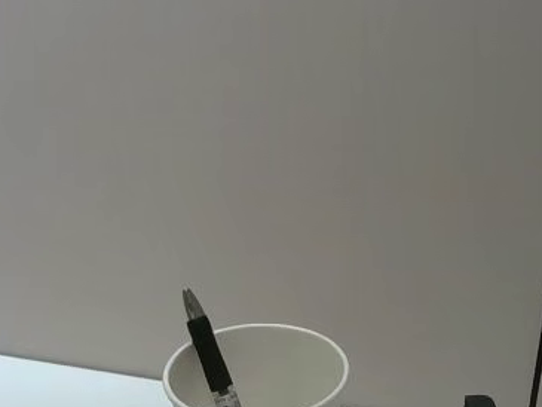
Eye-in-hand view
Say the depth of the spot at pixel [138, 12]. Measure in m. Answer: The depth is 0.394 m.
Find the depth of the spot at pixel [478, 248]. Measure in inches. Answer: 14.2 in.
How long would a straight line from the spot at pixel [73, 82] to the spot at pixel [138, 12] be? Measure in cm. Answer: Roughly 7.1 cm.
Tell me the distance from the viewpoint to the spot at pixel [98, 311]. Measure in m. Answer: The depth is 0.481 m.
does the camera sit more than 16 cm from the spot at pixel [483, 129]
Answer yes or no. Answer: yes
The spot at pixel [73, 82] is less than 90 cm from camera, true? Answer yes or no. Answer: yes
